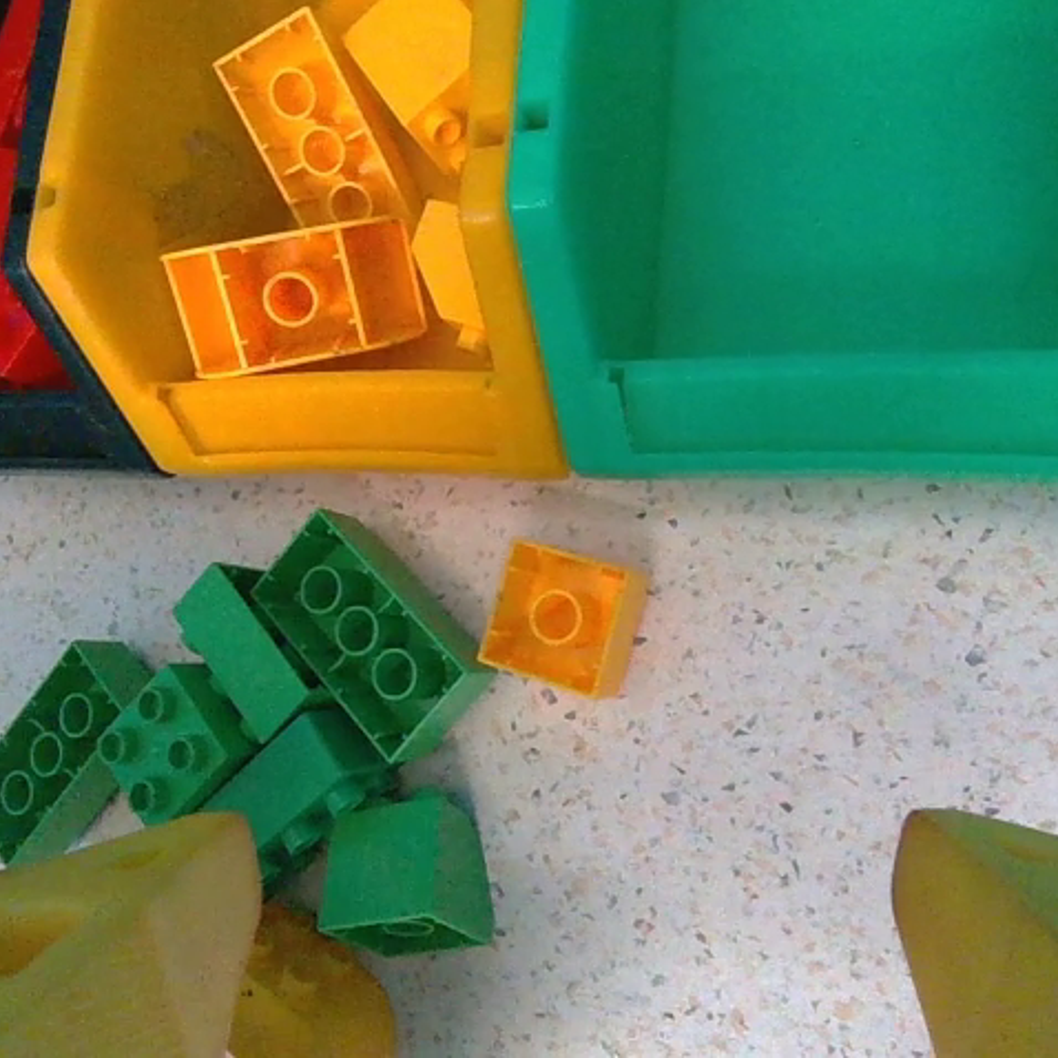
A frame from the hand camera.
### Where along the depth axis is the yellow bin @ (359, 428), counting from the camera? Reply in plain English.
The yellow bin @ (359, 428) sits 0.212 meters from the camera.

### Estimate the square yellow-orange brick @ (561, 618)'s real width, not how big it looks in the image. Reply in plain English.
The estimated width of the square yellow-orange brick @ (561, 618) is 0.034 meters.

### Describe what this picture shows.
A gripper is held over a speckled surface with toy building bricks on it, in front of a row of coloured bins.

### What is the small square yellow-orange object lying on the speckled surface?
It is a toy building brick lying upside down.

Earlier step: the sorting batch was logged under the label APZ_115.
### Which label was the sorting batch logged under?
APZ_115

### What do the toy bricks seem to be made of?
They seem to be made of hard plastic.

